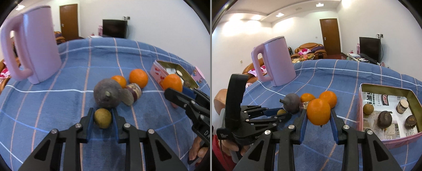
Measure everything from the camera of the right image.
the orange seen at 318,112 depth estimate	10.2 centimetres
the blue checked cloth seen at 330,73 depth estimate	30.4 centimetres
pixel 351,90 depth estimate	23.9 centimetres
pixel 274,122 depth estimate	12.6 centimetres
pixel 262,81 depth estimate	28.1 centimetres
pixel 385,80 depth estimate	20.0 centimetres
